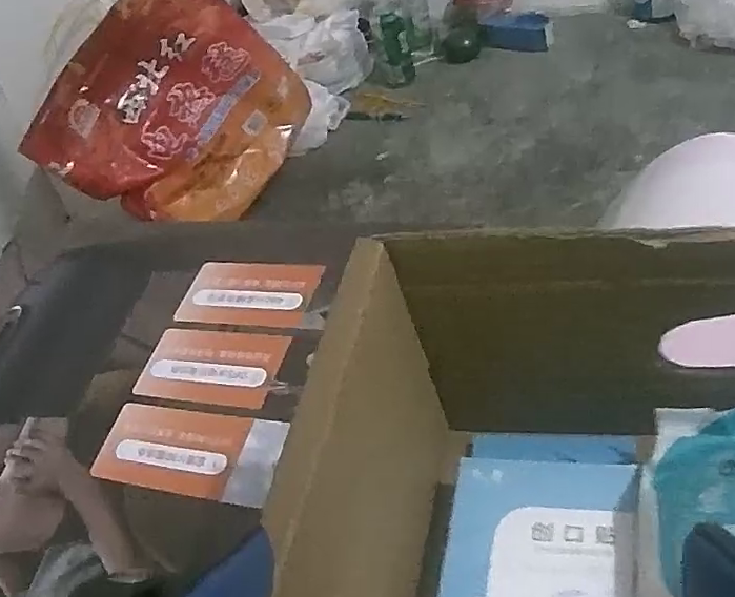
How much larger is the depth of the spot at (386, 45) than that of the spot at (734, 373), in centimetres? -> by 119 cm
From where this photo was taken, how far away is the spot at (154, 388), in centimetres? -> Estimated at 48 cm.
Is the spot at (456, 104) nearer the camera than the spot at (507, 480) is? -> no
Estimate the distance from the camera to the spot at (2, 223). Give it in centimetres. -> Its depth is about 129 cm.
